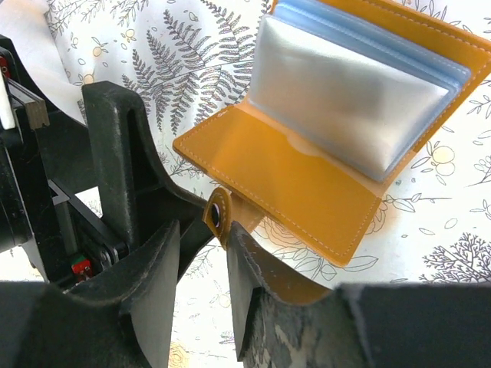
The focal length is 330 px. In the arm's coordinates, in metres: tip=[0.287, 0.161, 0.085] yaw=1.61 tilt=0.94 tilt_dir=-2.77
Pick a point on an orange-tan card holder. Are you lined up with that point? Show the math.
Orange-tan card holder: at (294, 172)
Going straight down, the gripper lands at: (252, 214)
Error right in the picture ~ 0.034 m
Error up in the picture ~ 0.026 m
Picture right, in the arm's axes = (cos(yaw), sin(yaw)) = (cos(1.61), sin(1.61)) = (-0.039, 0.999)
Picture up, in the arm's axes = (-sin(yaw), cos(yaw)) = (-0.999, -0.039)
Move = error right * picture right + error up * picture up = 0.034 * (-0.039, 0.999) + 0.026 * (-0.999, -0.039) = (-0.027, 0.033) m
Target = tip + move = (0.287, 0.161) + (-0.027, 0.033) = (0.260, 0.194) m
Length of the move = sqrt((-0.027)**2 + 0.033**2) = 0.043 m
Lined up (within 0.02 m)? 0.043 >= 0.02, so no
